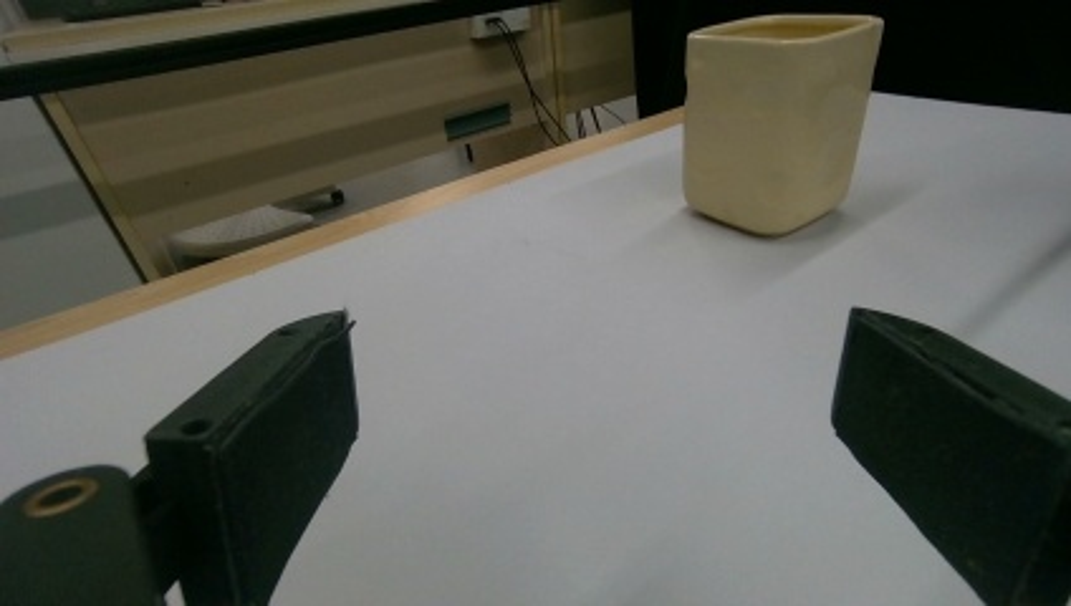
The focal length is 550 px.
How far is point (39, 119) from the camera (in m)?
1.003
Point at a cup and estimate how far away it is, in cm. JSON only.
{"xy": [779, 69], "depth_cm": 27.0}
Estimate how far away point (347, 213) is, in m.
1.978
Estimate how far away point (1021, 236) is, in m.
0.299
